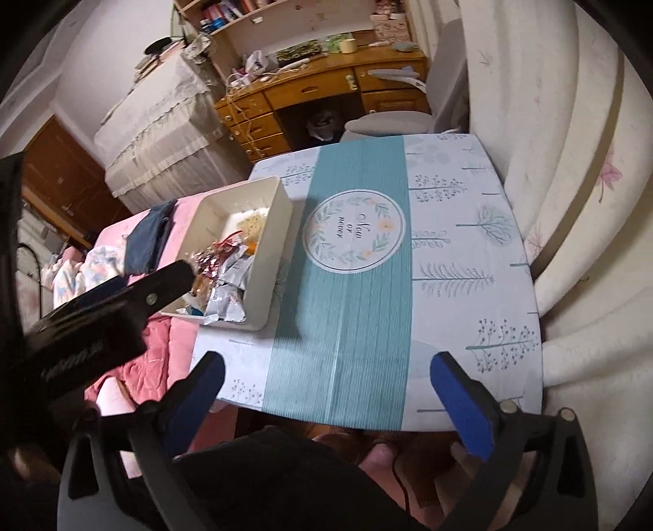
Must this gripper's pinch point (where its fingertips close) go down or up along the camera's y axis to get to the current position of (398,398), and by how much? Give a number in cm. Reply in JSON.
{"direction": "down", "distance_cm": 13.5}

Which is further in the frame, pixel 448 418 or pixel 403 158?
pixel 403 158

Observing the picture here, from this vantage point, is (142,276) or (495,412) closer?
(495,412)

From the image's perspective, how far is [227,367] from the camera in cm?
43.3

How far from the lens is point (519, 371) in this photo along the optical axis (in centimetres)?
28.1

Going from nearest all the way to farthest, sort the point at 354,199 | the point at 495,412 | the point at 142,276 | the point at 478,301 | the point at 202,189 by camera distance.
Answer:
the point at 495,412 < the point at 478,301 < the point at 354,199 < the point at 142,276 < the point at 202,189

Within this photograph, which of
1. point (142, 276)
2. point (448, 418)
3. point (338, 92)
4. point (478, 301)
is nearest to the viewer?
point (448, 418)

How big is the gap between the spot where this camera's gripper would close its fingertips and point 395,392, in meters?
0.262

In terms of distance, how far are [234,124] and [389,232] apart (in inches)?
52.66

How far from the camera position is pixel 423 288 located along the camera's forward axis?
1.278ft

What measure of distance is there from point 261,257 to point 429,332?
0.305 metres

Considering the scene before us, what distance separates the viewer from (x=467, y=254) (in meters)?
0.388

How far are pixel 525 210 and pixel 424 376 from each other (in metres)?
0.341

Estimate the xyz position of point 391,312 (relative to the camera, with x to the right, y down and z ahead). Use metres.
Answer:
(0.102, 0.049, 0.390)

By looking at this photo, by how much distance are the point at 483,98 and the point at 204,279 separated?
0.757 meters

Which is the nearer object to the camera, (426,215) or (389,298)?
(389,298)

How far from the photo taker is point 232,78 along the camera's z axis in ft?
3.670

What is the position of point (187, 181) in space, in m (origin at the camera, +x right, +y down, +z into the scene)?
(-1.060, -0.750, 1.563)

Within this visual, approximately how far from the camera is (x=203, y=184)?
1598 millimetres

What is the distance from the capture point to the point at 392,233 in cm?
45.0

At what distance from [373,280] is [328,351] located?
0.465 feet

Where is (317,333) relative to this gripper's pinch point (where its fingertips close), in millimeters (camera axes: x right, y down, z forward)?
(-18, 50, 283)

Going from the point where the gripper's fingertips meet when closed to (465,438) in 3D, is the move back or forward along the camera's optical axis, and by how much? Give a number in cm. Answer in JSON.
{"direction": "back", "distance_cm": 5.2}

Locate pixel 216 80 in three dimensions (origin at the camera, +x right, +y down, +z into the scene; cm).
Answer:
(-71.3, -129.4, 109.7)

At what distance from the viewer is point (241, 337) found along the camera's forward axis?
0.453m

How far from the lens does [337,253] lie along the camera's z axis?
1.532ft

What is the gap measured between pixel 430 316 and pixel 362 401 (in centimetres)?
16.8
